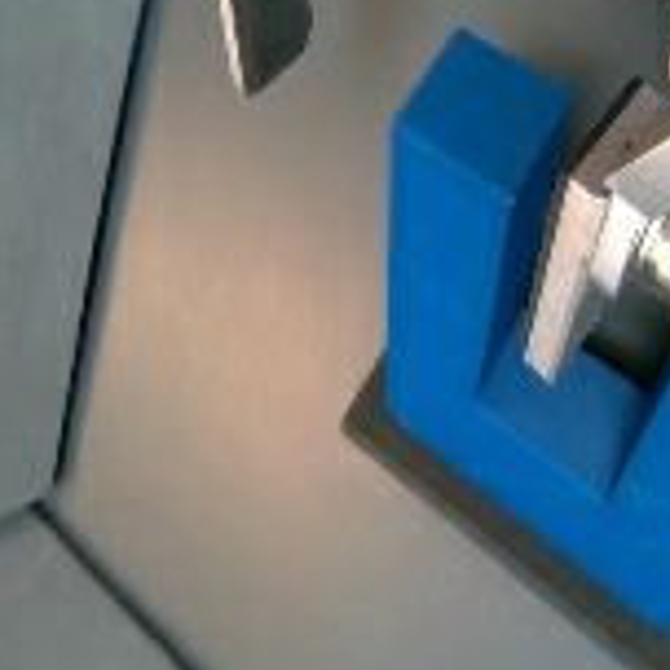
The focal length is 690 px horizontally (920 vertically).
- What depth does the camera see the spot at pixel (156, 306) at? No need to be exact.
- Approximately 32 cm
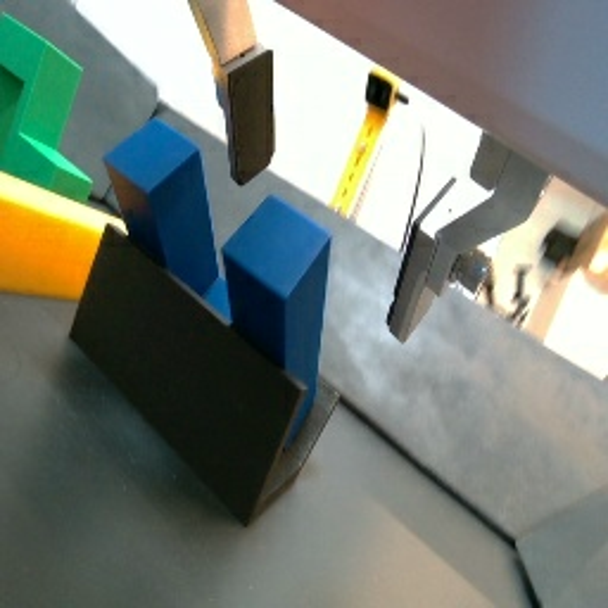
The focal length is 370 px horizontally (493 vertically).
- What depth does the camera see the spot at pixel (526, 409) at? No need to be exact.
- Approximately 38 cm
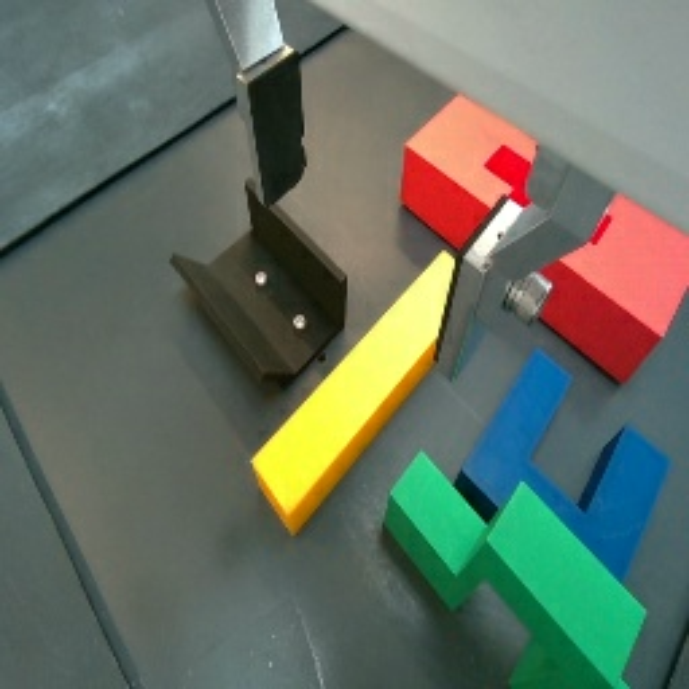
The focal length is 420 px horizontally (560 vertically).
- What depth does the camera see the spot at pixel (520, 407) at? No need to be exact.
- Approximately 29 cm
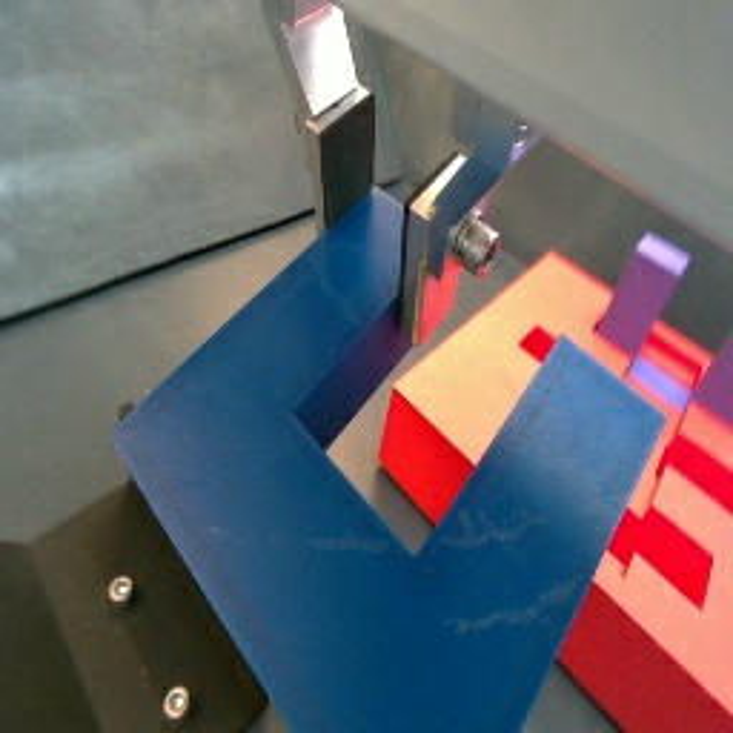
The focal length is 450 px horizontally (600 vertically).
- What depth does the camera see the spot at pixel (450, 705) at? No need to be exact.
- Approximately 8 cm
